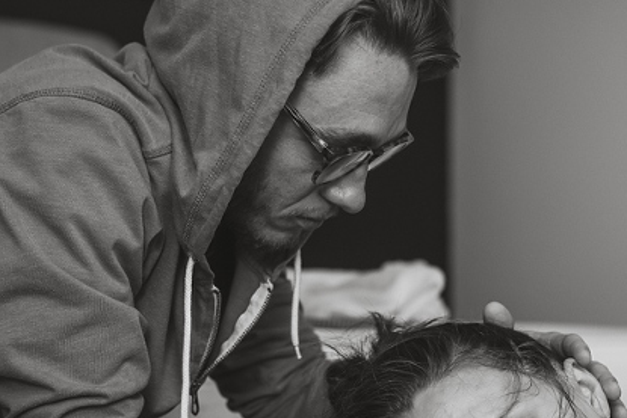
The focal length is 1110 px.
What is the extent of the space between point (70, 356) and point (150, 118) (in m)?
0.33

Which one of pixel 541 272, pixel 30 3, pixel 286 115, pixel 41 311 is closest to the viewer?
pixel 41 311

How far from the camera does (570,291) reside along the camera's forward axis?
432 centimetres

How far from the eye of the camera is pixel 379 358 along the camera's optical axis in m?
1.27

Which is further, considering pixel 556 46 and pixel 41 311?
pixel 556 46

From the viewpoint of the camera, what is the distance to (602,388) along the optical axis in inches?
50.8

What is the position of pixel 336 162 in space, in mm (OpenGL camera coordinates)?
(28, 58, -1369)

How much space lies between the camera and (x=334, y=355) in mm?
2077

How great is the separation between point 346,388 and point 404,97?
15.1 inches

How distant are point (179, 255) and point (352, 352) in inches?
15.2

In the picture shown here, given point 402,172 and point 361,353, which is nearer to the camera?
point 361,353

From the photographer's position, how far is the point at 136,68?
1404 mm

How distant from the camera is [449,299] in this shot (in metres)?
4.81

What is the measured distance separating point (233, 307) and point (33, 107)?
0.42 metres

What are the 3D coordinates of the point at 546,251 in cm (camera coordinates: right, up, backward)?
(93, -17, -444)

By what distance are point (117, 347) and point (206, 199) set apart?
220mm

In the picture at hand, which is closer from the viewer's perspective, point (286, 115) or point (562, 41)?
point (286, 115)

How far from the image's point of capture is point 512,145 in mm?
4615

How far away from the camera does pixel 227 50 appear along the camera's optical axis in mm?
1329

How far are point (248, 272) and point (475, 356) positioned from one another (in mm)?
418

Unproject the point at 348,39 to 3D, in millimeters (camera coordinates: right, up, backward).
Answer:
(43, 209, -1370)

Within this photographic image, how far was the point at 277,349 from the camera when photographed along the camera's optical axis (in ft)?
5.58

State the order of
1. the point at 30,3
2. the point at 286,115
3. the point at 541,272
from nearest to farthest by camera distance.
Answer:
the point at 286,115 → the point at 30,3 → the point at 541,272
